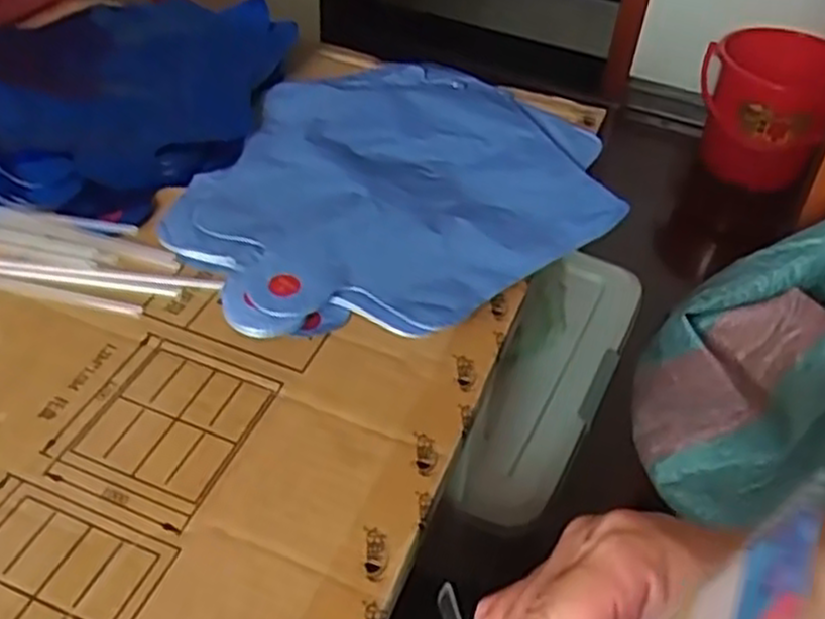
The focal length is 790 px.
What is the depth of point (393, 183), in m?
0.469
